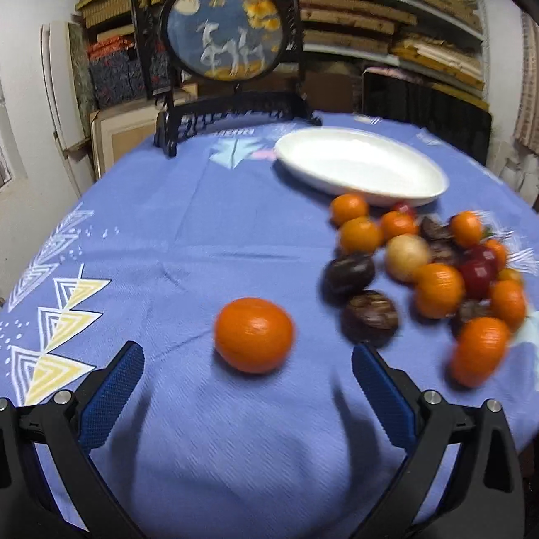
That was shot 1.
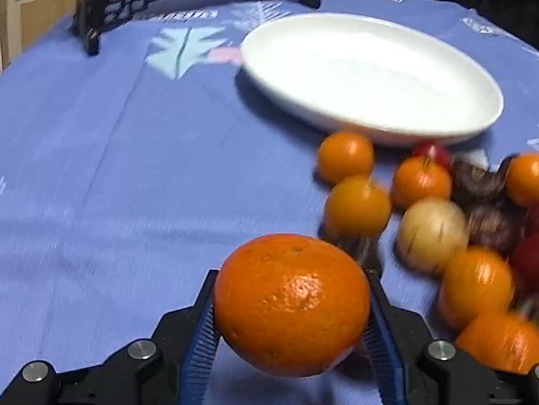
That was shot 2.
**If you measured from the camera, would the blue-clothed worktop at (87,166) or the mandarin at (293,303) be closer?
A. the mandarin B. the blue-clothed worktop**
A.

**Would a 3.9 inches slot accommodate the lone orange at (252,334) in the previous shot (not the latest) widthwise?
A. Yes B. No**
A.

